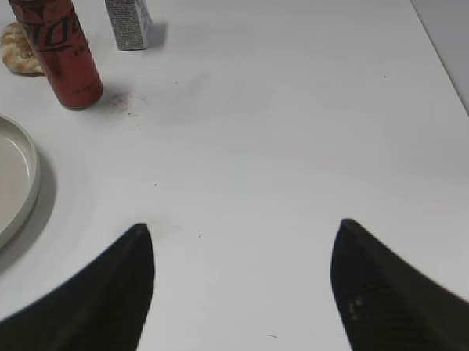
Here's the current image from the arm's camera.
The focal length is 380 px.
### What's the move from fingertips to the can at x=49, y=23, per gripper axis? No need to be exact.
left: 7 inches, up: 2 inches, forward: 11 inches

